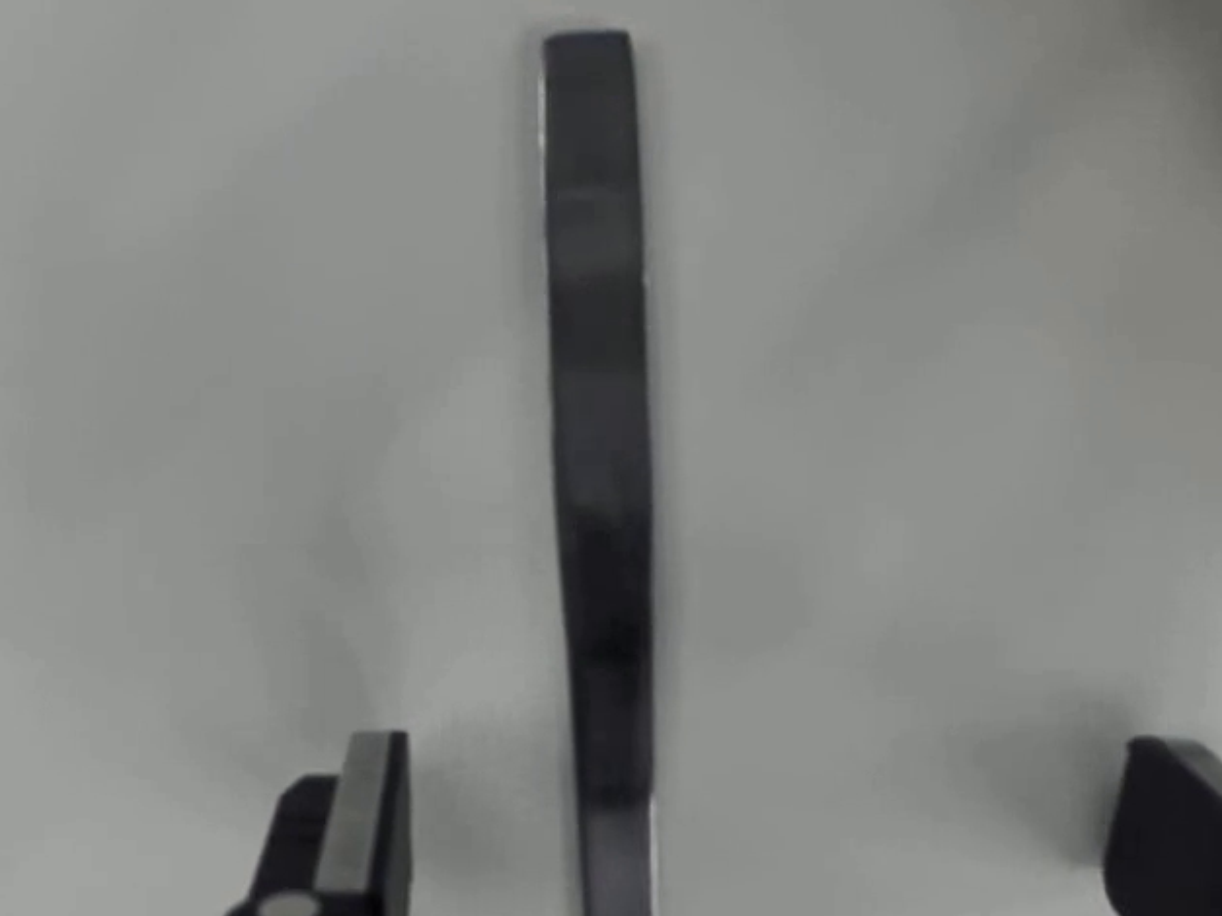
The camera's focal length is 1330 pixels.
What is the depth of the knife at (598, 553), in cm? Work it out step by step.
Actual span ≈ 1.1 cm
Endpoints: (558, 555), (654, 552)
Span in the image = √((654 - 558)² + (555 - 552)²) = 96 px
Depth = focal length × actual span / span in the image = 1330 × 1.1 / 96 = 15.2 cm
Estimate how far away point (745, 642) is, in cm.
15.6
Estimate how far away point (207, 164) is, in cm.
14.7
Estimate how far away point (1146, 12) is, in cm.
14.1
